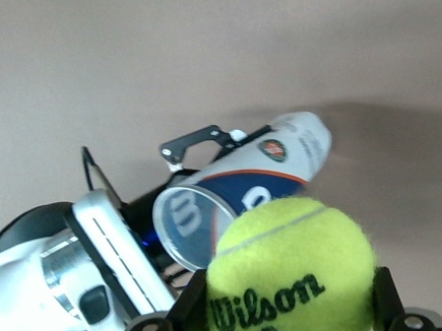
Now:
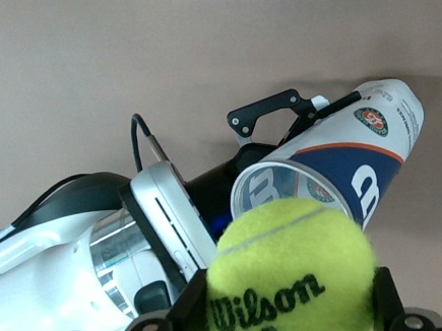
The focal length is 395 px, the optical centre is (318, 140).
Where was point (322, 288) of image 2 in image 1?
moved
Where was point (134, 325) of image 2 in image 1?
on the gripper
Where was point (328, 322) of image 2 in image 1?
moved
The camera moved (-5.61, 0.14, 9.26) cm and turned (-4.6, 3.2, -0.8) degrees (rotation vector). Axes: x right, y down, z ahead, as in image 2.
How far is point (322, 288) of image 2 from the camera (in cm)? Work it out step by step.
In image 1: it moved, so can't triangulate
Depth ≈ 12.9 cm
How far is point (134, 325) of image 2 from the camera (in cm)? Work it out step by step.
In image 1: it moves with the camera, so can't triangulate
Depth ≈ 11.3 cm
